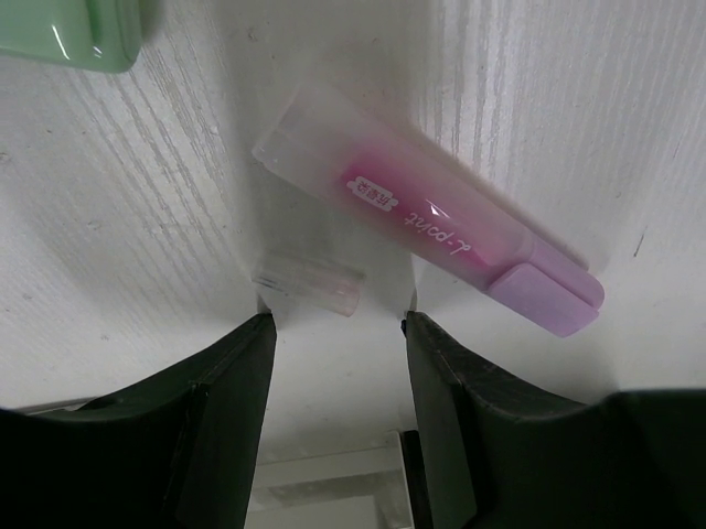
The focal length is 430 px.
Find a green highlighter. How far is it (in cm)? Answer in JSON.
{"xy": [79, 33], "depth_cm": 7.1}
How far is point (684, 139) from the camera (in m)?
0.111
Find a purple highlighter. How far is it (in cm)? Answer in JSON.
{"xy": [327, 148], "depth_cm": 9.4}
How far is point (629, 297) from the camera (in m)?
0.155
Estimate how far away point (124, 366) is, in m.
0.161
